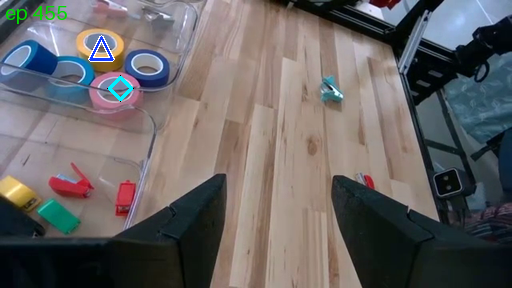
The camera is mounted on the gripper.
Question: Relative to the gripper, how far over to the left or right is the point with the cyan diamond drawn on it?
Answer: Approximately 202 mm to the left.

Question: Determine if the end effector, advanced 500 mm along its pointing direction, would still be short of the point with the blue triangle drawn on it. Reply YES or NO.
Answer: NO

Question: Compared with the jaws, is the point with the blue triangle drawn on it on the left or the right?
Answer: For the point with the blue triangle drawn on it, it's left.

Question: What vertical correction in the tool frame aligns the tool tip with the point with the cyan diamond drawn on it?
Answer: 9 mm up in the tool frame.

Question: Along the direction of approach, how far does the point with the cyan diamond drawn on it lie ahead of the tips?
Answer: 265 mm ahead.

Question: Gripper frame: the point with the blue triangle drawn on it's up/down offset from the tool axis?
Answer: It's 62 mm up.

